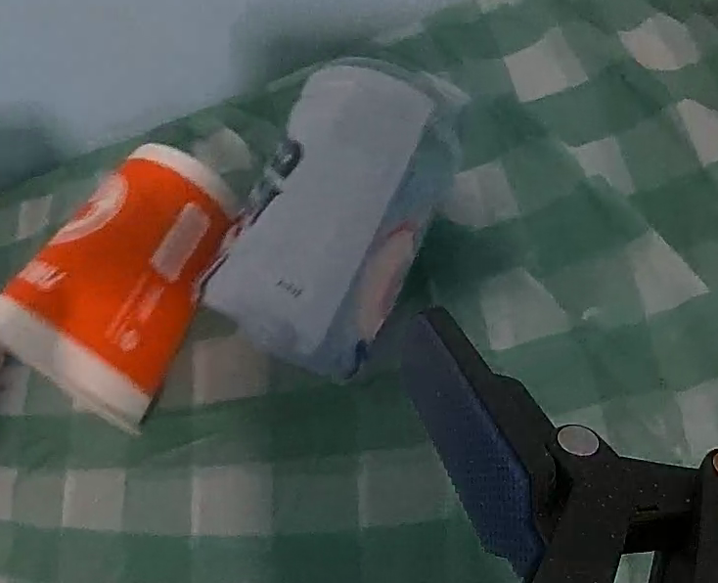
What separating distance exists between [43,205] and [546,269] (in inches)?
11.40

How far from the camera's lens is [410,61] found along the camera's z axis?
0.939 feet

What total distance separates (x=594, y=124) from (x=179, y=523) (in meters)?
0.23

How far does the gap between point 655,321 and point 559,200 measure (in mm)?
64

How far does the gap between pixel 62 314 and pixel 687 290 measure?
0.22 metres

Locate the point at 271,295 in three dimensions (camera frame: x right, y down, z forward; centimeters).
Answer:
(-2.7, 0.1, 18.3)

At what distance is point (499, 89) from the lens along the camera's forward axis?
0.26m

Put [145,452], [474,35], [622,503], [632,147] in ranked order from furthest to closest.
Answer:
1. [474,35]
2. [145,452]
3. [632,147]
4. [622,503]

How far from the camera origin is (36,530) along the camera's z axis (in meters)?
0.24

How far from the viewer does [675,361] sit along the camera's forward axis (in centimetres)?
19.2

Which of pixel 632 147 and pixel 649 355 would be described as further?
pixel 632 147

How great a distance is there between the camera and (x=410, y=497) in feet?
0.69

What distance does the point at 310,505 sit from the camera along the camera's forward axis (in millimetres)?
218

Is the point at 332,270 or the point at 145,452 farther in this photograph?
the point at 145,452

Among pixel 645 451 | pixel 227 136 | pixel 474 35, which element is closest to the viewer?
pixel 645 451

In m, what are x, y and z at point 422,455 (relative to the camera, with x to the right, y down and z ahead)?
(0.025, 0.059, 0.214)

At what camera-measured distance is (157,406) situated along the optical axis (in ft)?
0.83

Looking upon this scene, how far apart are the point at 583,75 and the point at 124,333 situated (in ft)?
0.71

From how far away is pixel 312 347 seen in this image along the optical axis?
184 millimetres

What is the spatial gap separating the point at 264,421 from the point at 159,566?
0.08 m

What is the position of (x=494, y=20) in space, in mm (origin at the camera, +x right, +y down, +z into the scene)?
(74, -129, 276)

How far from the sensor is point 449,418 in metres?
0.10
